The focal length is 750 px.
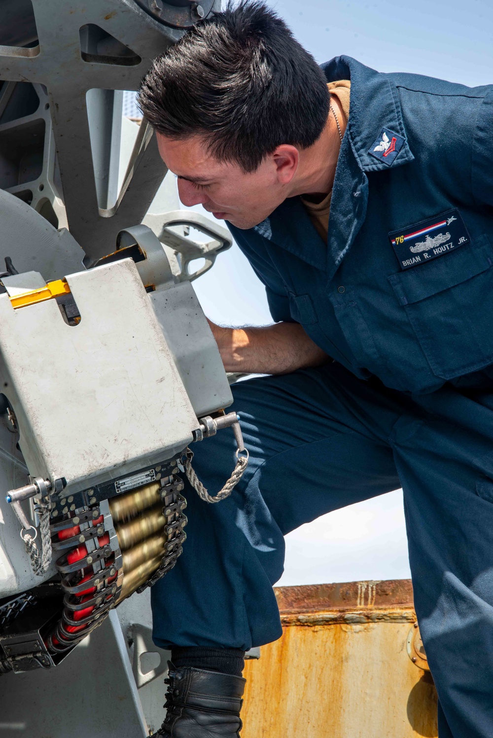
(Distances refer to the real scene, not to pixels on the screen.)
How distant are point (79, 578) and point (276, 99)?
956mm

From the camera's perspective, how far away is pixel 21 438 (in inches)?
50.3

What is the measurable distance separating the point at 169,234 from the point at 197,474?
102cm

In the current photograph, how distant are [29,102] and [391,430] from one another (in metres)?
1.36

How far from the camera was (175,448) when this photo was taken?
131 cm

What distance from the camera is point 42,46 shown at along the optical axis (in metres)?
1.57

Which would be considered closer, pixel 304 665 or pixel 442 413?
pixel 442 413

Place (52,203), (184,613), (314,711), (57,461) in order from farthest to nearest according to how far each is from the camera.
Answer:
(314,711), (52,203), (184,613), (57,461)

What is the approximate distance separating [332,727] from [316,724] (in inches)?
1.9

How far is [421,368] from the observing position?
1.63 metres

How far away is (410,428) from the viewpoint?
67.8 inches

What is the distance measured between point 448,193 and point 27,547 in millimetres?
1073

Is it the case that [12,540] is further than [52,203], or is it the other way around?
[52,203]

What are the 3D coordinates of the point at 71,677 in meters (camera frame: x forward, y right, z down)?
(1.95, -0.45, 0.80)

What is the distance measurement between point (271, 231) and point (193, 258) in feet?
2.80

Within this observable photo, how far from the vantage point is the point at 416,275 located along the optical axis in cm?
159

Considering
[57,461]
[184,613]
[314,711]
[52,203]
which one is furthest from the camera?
[314,711]

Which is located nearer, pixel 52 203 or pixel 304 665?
pixel 52 203

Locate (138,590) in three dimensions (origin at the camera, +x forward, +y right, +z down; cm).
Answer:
(158, -23, 47)

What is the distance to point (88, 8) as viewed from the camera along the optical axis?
1513mm

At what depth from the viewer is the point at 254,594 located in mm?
1627

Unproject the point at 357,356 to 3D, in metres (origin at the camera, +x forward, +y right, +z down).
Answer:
(1.68, 0.25, -0.03)

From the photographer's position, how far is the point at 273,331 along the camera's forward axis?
1.91 metres
